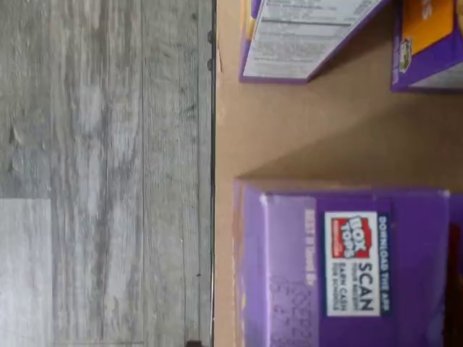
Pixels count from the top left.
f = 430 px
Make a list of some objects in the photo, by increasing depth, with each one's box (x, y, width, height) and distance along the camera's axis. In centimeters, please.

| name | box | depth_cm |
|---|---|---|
| purple cardboard box | [234, 181, 217, 166] | 10.5 |
| purple cardboard box | [240, 0, 148, 83] | 20.4 |
| purple cardboard box | [391, 0, 72, 91] | 25.1 |

